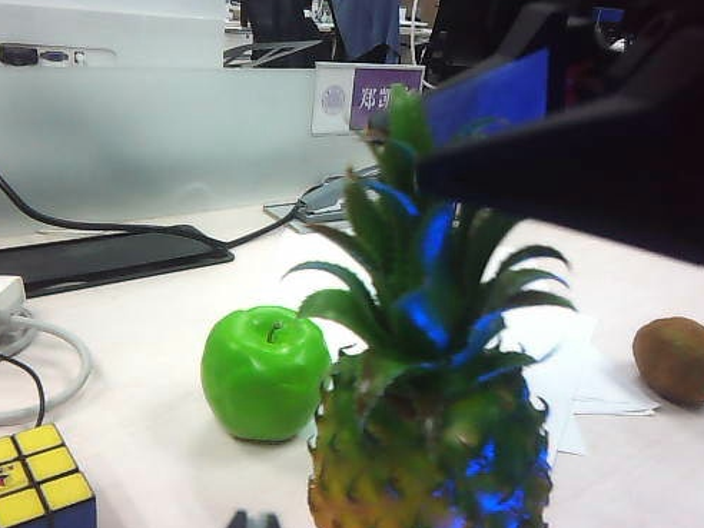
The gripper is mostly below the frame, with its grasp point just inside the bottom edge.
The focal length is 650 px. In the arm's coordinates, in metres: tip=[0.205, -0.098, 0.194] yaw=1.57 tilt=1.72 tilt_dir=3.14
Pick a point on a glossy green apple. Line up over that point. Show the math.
Glossy green apple: pixel (266, 361)
Where the gripper would land: below the picture
Offset right in the picture ≈ -0.018 m
Offset up in the picture ≈ 0.247 m
Picture right, in the arm's axes = (cos(yaw), sin(yaw)) = (cos(1.57), sin(1.57)) = (0.001, 1.000)
Picture up, in the arm's axes = (-sin(yaw), cos(yaw)) = (-1.000, 0.001)
Move = offset right · picture right + offset up · picture up = -0.018 · (0.001, 1.000) + 0.247 · (-1.000, 0.001) = (-0.247, -0.018) m
Goal = tip + move = (0.205, -0.098) + (-0.247, -0.018) = (-0.042, -0.116) m
Distance to move = √((-0.247)² + (-0.018)²) = 0.248 m
Already lined up (within 0.02 m)? 0.248 ≥ 0.02, so no
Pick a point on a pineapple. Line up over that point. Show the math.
Pineapple: pixel (431, 480)
Where the gripper would land: below the picture
Offset right in the picture ≈ 0.051 m
Offset up in the picture ≈ 0.114 m
Picture right, in the arm's axes = (cos(yaw), sin(yaw)) = (cos(1.57), sin(1.57)) = (0.001, 1.000)
Picture up, in the arm's axes = (-sin(yaw), cos(yaw)) = (-1.000, 0.001)
Move = offset right · picture right + offset up · picture up = 0.051 · (0.001, 1.000) + 0.114 · (-1.000, 0.001) = (-0.114, 0.051) m
Goal = tip + move = (0.205, -0.098) + (-0.114, 0.051) = (0.091, -0.047) m
Distance to move = √((-0.114)² + 0.051²) = 0.125 m
Already lined up (within 0.02 m)? 0.125 ≥ 0.02, so no
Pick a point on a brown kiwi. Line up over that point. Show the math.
Brown kiwi: pixel (686, 365)
Where the gripper would land: below the picture
Offset right in the picture ≈ 0.268 m
Offset up in the picture ≈ 0.328 m
Picture right, in the arm's axes = (cos(yaw), sin(yaw)) = (cos(1.57), sin(1.57)) = (0.001, 1.000)
Picture up, in the arm's axes = (-sin(yaw), cos(yaw)) = (-1.000, 0.001)
Move = offset right · picture right + offset up · picture up = 0.268 · (0.001, 1.000) + 0.328 · (-1.000, 0.001) = (-0.328, 0.268) m
Goal = tip + move = (0.205, -0.098) + (-0.328, 0.268) = (-0.123, 0.170) m
Distance to move = √((-0.328)² + 0.268²) = 0.424 m
Already lined up (within 0.02 m)? 0.424 ≥ 0.02, so no
